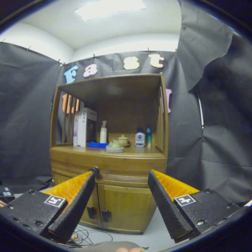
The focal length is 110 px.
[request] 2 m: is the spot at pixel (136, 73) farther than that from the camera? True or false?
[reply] false
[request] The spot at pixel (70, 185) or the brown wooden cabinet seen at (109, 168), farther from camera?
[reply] brown wooden cabinet seen at (109, 168)
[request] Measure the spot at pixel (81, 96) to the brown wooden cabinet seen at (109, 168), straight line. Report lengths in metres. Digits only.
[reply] 0.583
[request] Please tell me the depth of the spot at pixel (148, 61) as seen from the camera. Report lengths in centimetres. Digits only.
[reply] 114.9
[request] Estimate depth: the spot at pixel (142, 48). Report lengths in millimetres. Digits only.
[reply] 1277
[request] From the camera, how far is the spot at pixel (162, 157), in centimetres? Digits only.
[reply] 40.1
